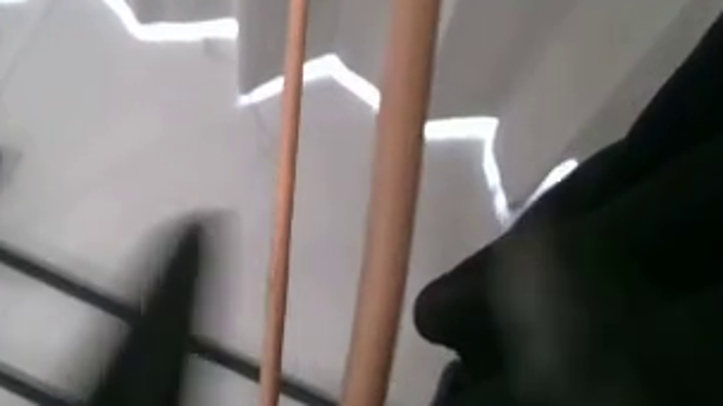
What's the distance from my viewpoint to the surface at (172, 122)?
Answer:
110.4 centimetres
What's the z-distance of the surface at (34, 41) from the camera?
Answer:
111.3 centimetres
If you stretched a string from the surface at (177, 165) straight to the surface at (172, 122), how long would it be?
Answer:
6.7 centimetres
